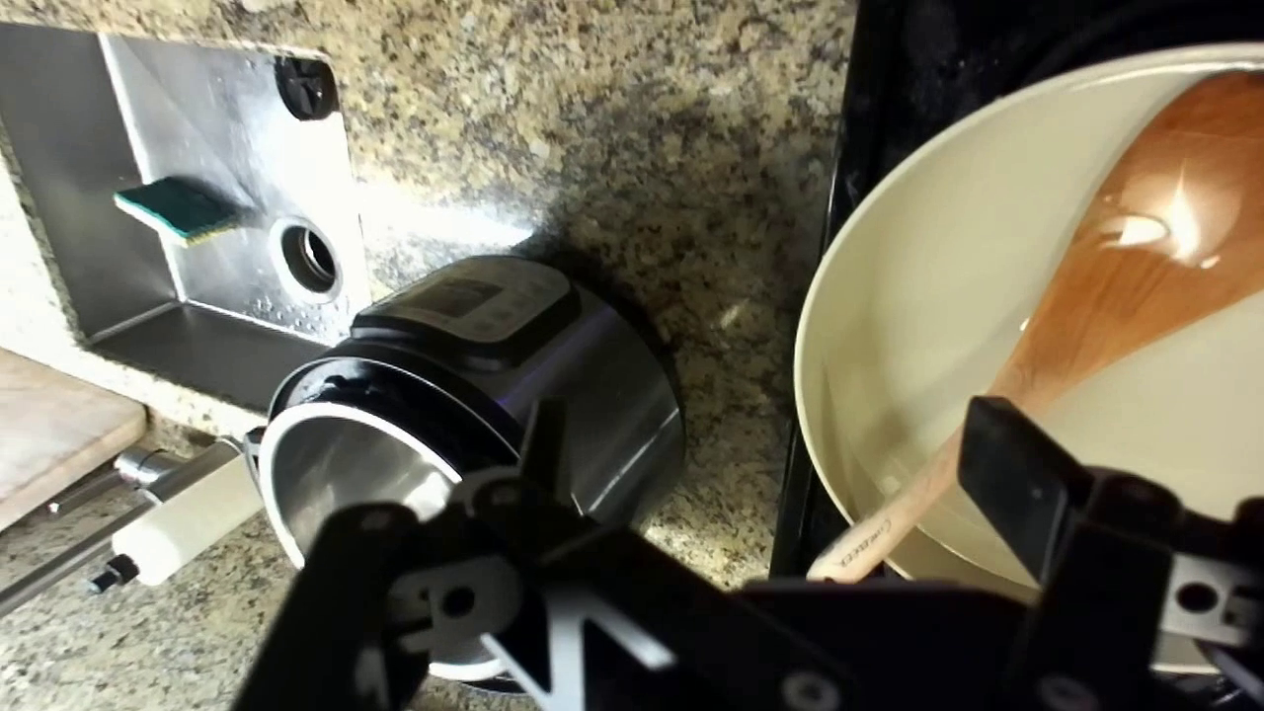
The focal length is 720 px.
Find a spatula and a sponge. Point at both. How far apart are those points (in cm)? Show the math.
Spatula: at (1160, 265), depth ≈ 31.2 cm
Sponge: at (164, 203), depth ≈ 90.5 cm
Gap in the image plane ≈ 83.0 cm
Depth gap = 90.5 − 31.2 = 59.3 cm
Straight-line distance = √(gap in the image plane² + depth gap²) = √(83.0² + 59.3²) = 102.0 cm
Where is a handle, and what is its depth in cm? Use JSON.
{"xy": [857, 551], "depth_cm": 37.0}
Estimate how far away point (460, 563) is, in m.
0.111
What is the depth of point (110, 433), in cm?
87.2
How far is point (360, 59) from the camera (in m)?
0.541
